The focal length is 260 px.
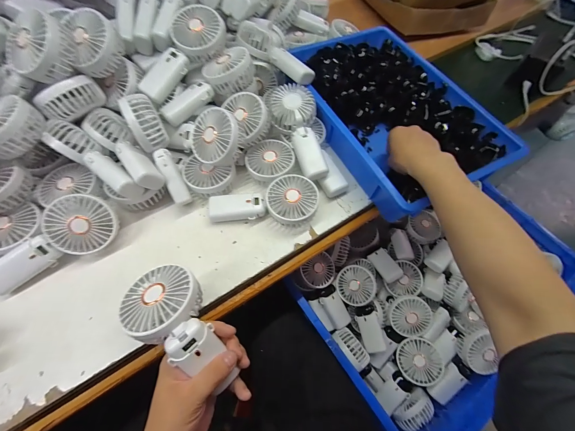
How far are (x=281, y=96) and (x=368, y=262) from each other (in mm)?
429

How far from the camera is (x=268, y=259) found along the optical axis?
1.367ft

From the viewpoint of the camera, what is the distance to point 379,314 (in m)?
0.577

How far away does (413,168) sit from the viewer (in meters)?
0.386

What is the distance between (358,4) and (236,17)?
57.0 centimetres

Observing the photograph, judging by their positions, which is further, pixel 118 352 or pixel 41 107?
pixel 41 107

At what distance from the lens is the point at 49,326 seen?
1.162ft

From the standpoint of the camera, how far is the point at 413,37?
73.3 centimetres

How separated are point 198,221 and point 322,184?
22.7cm

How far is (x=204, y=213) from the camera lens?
448 mm

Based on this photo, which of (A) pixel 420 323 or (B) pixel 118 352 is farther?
(A) pixel 420 323

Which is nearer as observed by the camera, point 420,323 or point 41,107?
point 41,107

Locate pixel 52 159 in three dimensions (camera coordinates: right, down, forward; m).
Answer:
(-0.398, -0.094, 0.440)

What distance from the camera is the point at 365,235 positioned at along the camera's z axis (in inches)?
26.57

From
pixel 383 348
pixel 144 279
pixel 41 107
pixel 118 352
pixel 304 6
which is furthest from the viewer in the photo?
pixel 304 6

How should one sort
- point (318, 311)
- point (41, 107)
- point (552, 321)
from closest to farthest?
point (552, 321) < point (41, 107) < point (318, 311)

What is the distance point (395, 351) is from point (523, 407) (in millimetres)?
403

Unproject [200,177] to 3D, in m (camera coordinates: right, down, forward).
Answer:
(-0.146, -0.064, 0.435)

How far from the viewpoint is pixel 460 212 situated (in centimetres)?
33.2

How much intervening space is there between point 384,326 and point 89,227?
0.603 m

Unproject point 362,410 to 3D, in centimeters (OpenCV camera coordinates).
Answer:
(13.2, 34.2, 45.6)

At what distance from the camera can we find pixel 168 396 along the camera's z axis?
259 mm

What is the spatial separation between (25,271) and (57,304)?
2.41 inches
